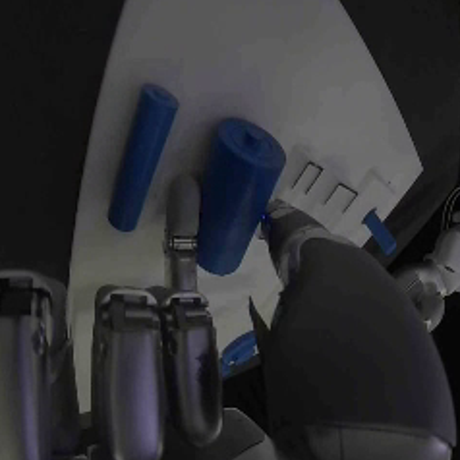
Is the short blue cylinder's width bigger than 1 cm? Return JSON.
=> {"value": true}
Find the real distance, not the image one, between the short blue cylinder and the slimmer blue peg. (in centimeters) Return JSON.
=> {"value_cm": 3.9}
